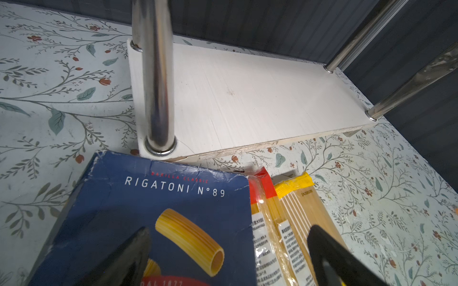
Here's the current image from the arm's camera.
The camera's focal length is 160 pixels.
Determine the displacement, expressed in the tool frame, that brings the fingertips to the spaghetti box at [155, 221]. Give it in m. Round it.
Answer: It's 0.06 m to the left, 0.02 m down and 0.03 m forward in the gripper's frame.
